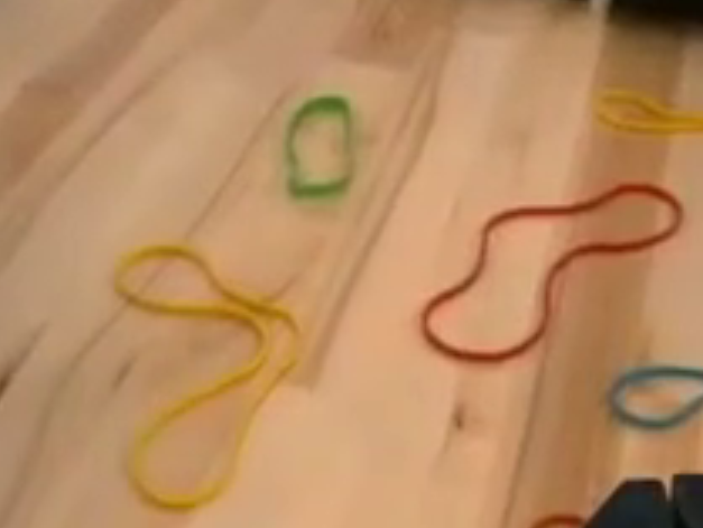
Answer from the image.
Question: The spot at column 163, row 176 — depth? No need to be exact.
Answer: 48 cm

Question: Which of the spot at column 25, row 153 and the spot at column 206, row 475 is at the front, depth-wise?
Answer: the spot at column 206, row 475

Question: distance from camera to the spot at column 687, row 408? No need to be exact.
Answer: 38 cm

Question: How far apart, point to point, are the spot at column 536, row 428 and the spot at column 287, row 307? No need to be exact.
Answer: 11 cm

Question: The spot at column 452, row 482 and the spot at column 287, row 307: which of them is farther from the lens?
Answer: the spot at column 287, row 307

